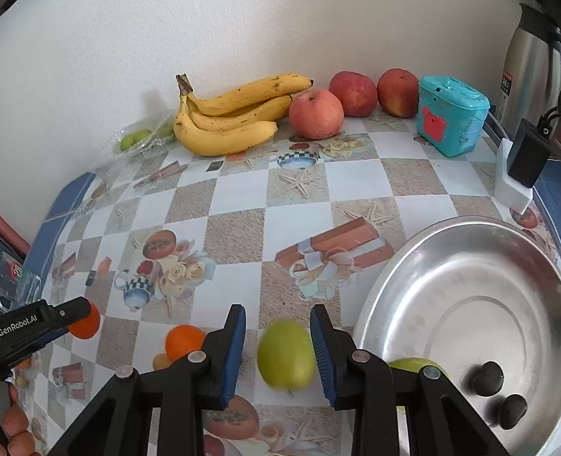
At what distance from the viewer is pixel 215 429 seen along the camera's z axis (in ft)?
0.437

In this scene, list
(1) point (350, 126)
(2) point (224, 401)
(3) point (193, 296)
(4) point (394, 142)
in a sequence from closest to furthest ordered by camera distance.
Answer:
(2) point (224, 401) < (3) point (193, 296) < (4) point (394, 142) < (1) point (350, 126)

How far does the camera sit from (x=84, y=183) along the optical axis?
462mm

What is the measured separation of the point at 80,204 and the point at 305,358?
54.7 centimetres

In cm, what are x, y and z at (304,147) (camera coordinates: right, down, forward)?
(3.1, -10.4, 29.7)

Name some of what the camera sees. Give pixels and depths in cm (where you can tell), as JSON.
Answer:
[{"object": "wide metal basin", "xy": [473, 294], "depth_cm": 14.9}, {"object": "blurred green fruit", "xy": [286, 355]}]

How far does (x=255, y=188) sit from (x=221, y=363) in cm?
21.5

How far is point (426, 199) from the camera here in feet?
0.697

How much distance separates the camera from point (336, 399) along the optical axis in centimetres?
6.0

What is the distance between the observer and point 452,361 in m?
0.126

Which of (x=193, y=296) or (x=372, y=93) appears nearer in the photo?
(x=193, y=296)

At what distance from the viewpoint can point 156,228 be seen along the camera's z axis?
273mm

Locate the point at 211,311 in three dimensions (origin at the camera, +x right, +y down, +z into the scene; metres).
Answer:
(-0.061, 0.073, 0.197)

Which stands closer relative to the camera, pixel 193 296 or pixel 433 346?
pixel 433 346

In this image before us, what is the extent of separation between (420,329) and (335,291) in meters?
0.076

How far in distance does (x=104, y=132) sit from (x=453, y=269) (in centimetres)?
67.1

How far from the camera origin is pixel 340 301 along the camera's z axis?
0.178m

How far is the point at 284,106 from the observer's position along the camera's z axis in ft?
1.047
